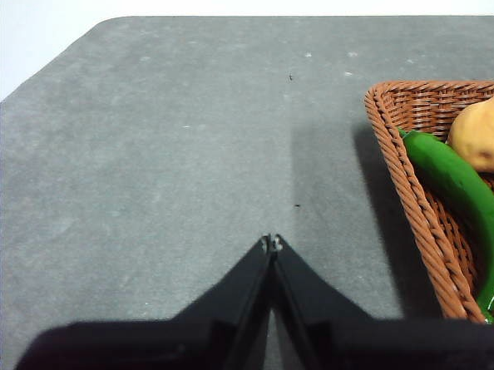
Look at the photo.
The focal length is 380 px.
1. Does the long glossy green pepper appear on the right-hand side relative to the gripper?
Yes
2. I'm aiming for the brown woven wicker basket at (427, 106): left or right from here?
right
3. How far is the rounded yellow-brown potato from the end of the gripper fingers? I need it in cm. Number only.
22.8
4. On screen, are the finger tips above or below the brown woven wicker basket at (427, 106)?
Below
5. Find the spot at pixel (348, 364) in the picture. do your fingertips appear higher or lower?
Higher
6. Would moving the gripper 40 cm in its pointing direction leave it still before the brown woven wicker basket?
No
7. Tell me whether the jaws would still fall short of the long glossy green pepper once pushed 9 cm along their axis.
Yes
